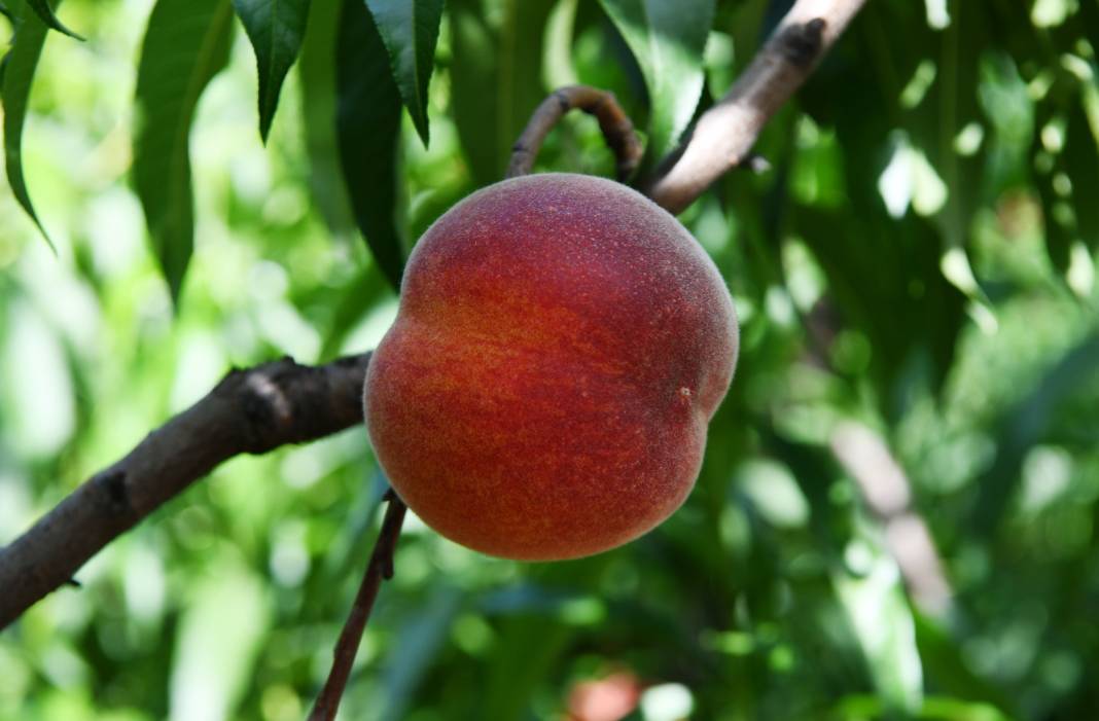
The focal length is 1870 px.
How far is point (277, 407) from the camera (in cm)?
44.3
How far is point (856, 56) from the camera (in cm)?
60.3
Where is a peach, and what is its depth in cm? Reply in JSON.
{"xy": [550, 368], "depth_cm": 41.3}
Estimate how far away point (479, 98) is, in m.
0.575
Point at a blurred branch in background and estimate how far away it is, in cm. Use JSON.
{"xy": [893, 513], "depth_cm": 90.1}
